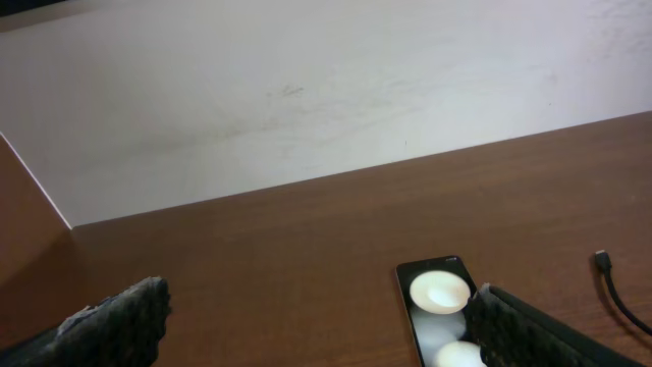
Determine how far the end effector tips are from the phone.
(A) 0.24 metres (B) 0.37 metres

A

